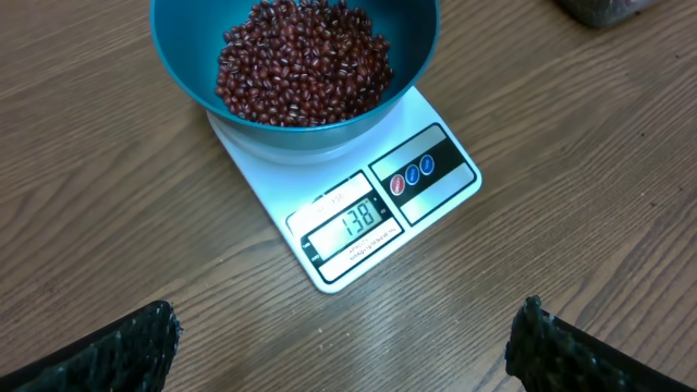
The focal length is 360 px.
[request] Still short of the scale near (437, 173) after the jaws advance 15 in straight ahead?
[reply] no
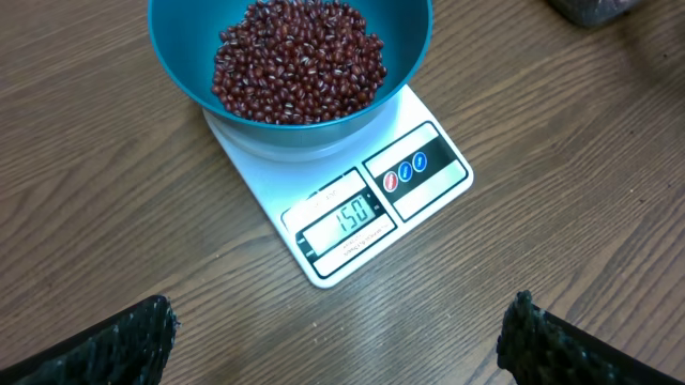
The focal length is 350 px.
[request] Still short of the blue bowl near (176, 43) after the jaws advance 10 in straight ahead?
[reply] no
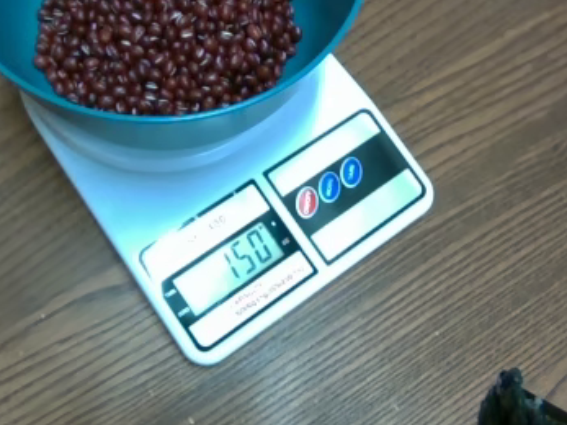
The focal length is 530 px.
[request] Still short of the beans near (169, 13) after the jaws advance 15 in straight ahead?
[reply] no
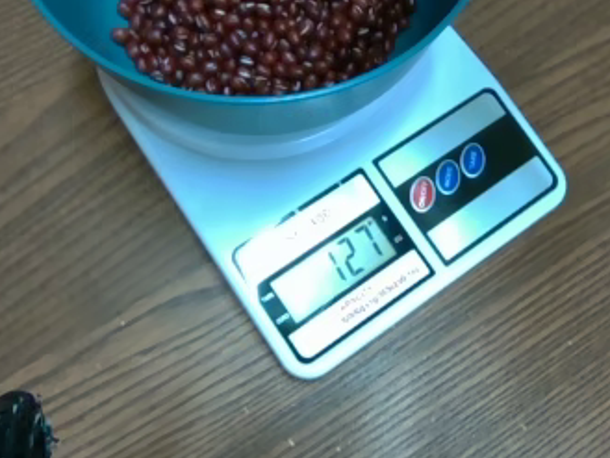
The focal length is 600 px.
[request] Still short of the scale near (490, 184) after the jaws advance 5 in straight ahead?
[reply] yes
